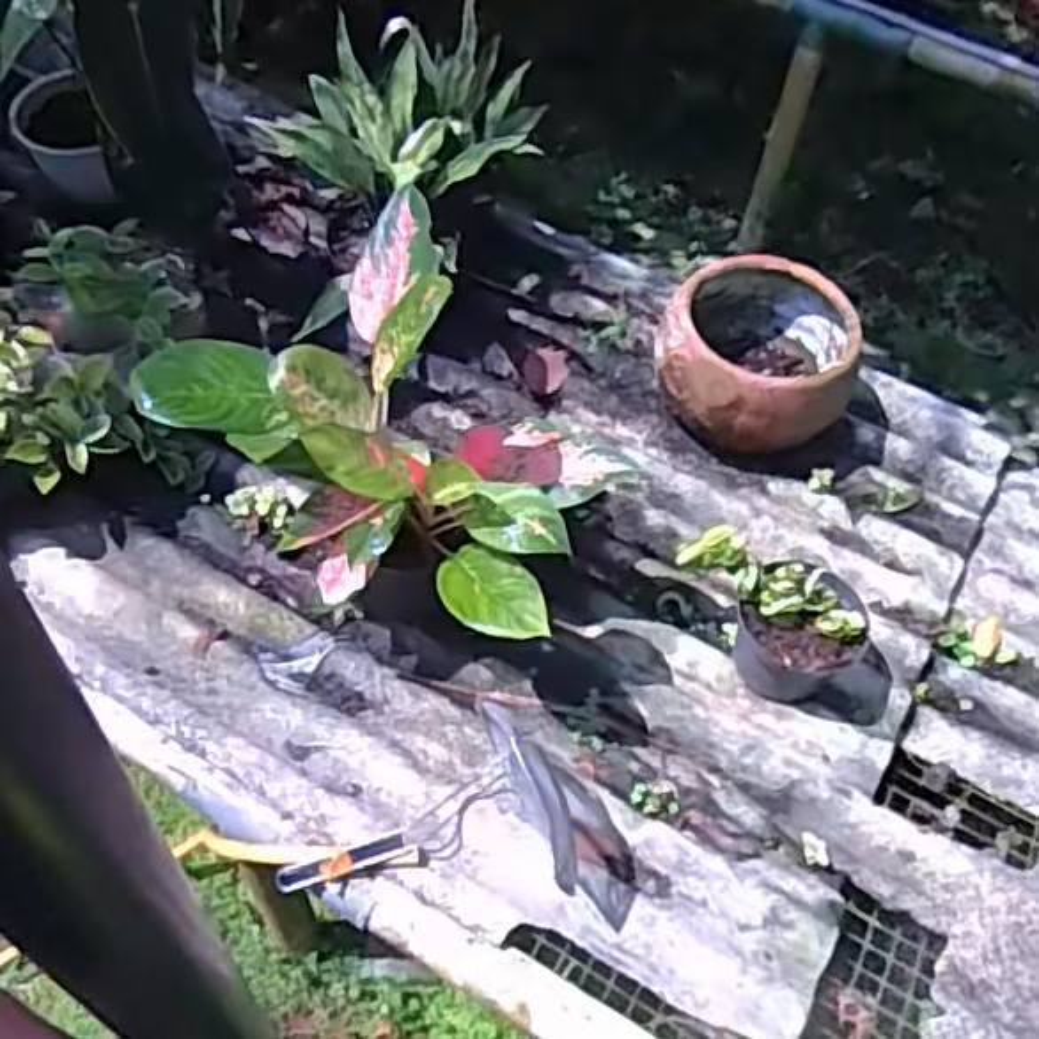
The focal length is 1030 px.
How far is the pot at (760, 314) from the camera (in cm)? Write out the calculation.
Edge pixels: (654, 354), (861, 354)
Physical size ≈ 26.0 cm
Size in the image = 861 − 654 = 207 px
Depth = focal length × physical size / size in the image = 1030 × 26.0 / 207 = 129.4 cm
